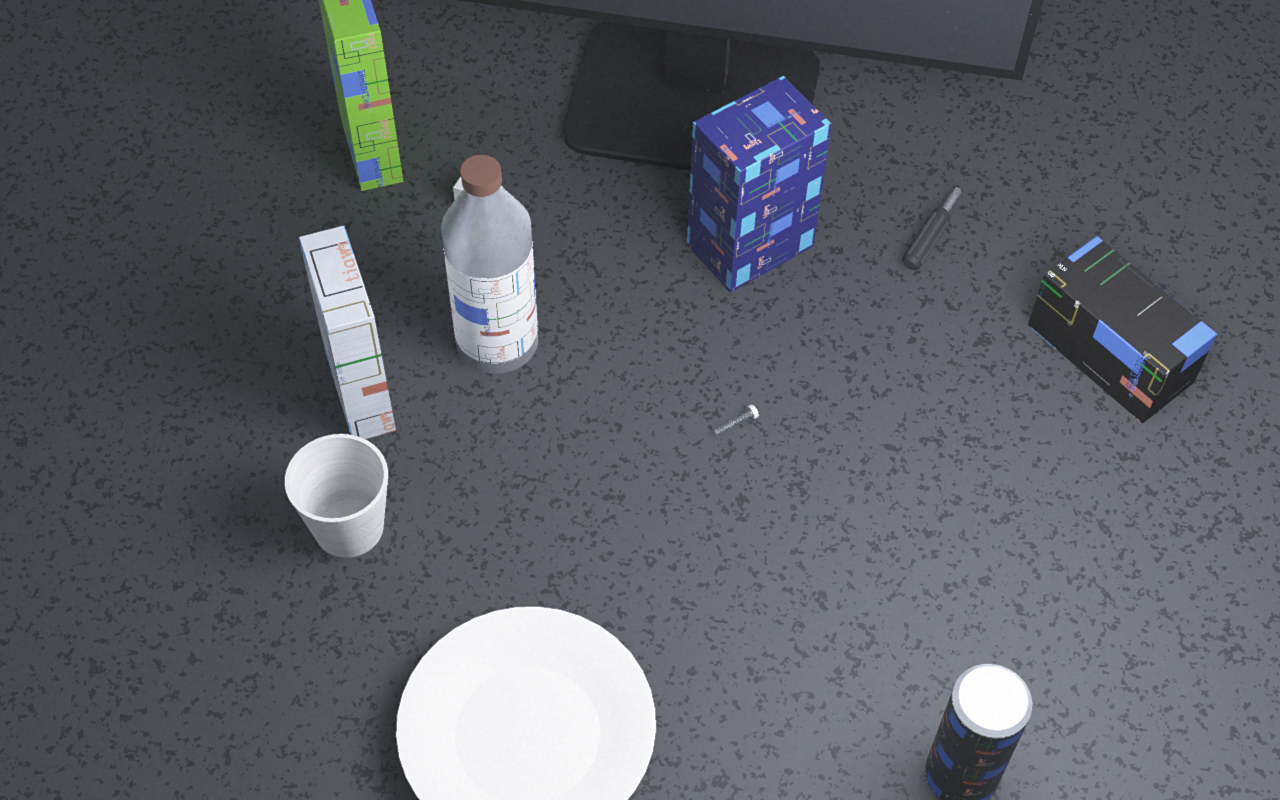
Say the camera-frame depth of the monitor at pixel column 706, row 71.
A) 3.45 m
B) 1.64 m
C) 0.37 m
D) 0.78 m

B) 1.64 m

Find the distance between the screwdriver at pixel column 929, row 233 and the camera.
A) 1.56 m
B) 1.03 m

A) 1.56 m

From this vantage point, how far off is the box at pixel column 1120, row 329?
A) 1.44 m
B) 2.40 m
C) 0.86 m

A) 1.44 m

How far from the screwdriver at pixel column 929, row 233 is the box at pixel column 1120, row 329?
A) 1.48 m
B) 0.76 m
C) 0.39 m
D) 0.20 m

D) 0.20 m

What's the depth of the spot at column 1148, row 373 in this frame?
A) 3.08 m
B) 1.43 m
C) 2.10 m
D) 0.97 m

B) 1.43 m

